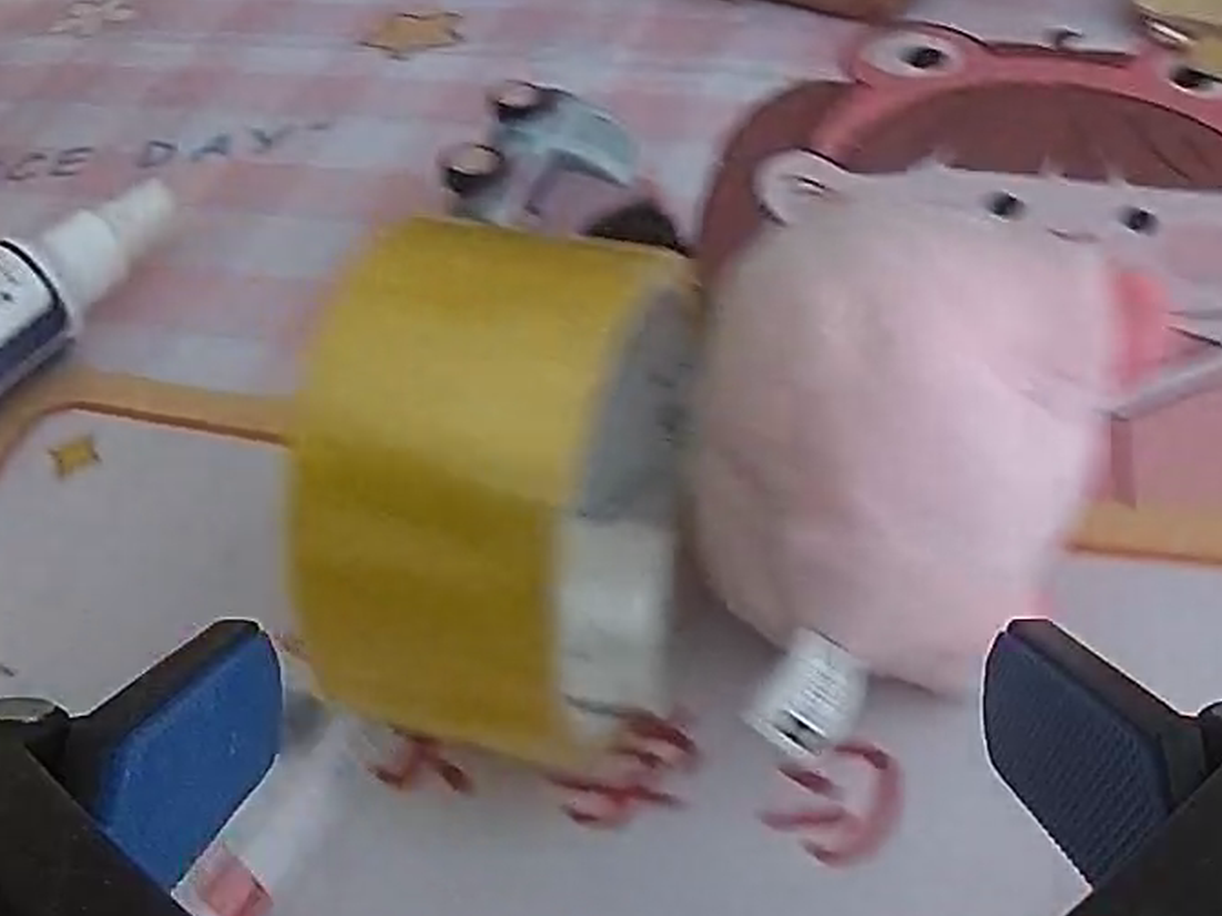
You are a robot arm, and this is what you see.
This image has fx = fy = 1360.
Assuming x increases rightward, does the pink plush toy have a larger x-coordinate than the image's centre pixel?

yes

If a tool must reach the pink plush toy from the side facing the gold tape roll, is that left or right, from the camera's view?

left

